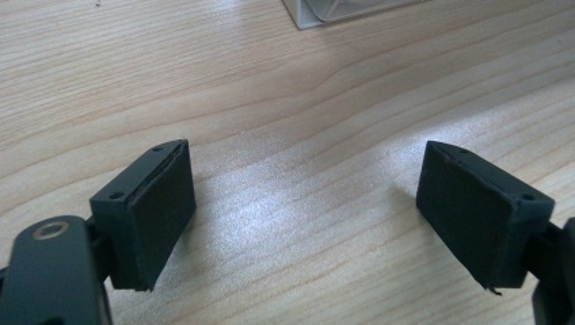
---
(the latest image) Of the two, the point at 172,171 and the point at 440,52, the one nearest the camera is the point at 172,171.
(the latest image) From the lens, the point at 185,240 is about 9.9 centimetres away.
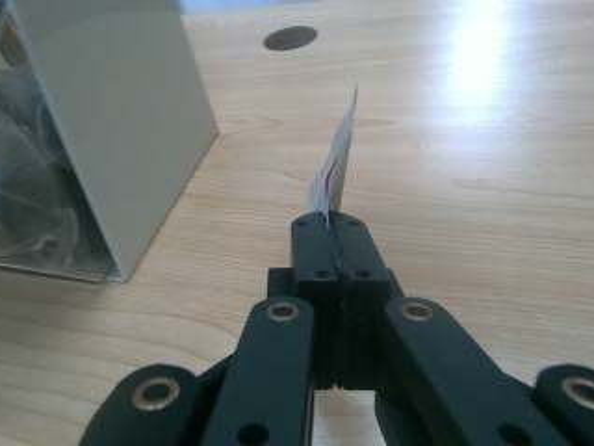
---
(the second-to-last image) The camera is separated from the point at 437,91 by 12.8 centimetres.
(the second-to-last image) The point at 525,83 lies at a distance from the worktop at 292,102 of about 10.5 centimetres.
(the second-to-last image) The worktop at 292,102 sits 12.3 centimetres from the camera.
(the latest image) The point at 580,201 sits 18.8 centimetres from the camera.
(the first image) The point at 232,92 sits 12.4 centimetres from the camera.
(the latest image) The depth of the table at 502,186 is 20.1 centimetres.
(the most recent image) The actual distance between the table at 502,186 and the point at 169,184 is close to 17.4 centimetres.
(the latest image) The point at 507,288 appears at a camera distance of 16.5 centimetres.
